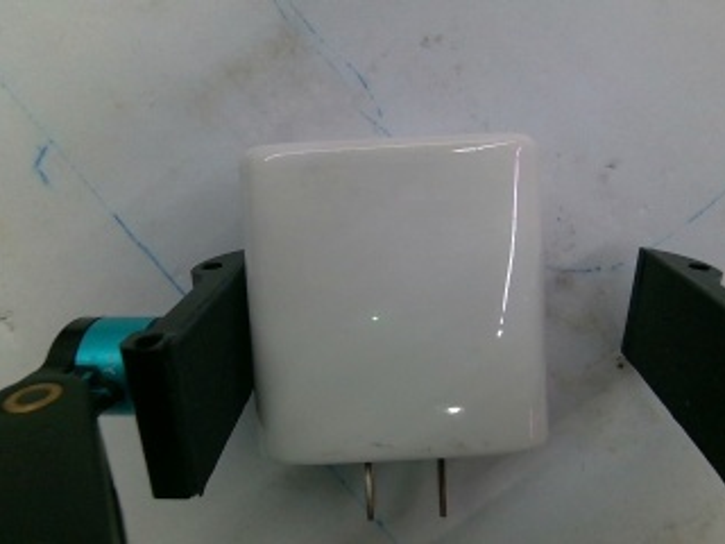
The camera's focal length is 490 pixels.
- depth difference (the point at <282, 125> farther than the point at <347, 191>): 1 inch
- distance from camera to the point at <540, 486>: 4 inches
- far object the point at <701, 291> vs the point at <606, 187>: the point at <606, 187>
